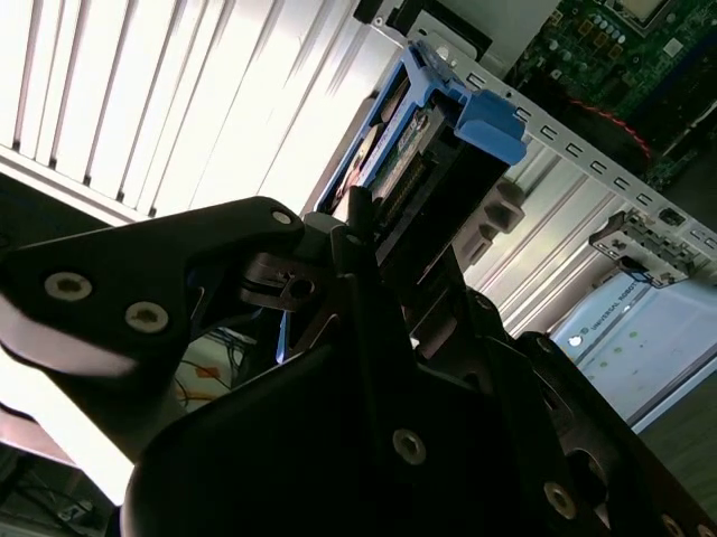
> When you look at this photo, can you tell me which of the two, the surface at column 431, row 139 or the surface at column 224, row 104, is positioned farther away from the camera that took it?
the surface at column 224, row 104
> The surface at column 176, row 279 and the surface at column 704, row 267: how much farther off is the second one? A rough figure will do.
426 millimetres
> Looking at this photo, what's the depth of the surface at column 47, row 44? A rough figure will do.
434 millimetres
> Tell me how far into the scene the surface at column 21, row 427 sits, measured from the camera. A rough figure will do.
82 millimetres
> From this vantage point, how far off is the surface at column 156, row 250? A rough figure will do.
84 millimetres
